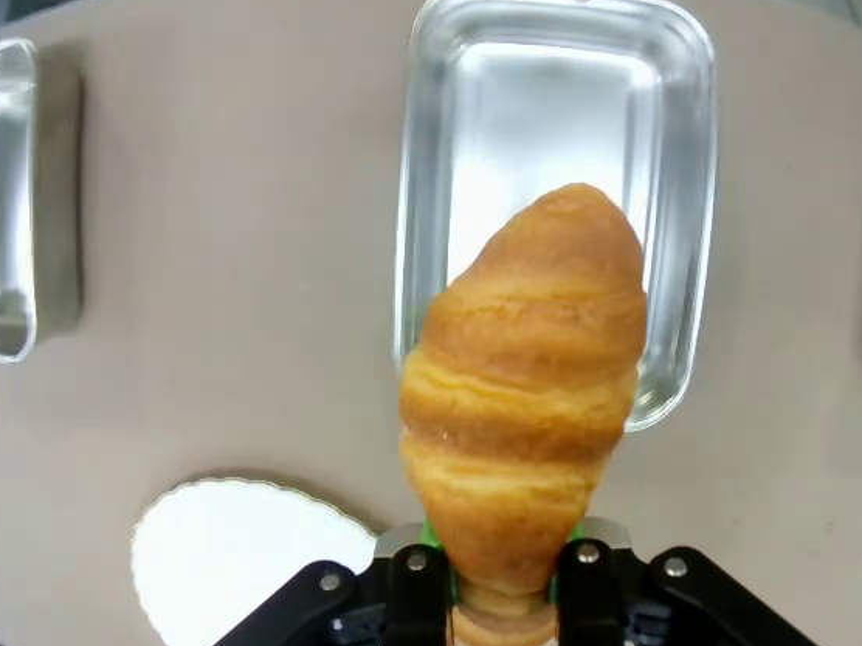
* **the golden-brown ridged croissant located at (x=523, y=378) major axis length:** 87 mm
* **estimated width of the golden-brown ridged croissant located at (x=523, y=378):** 47 mm
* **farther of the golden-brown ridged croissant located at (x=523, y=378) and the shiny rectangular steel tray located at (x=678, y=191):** The shiny rectangular steel tray
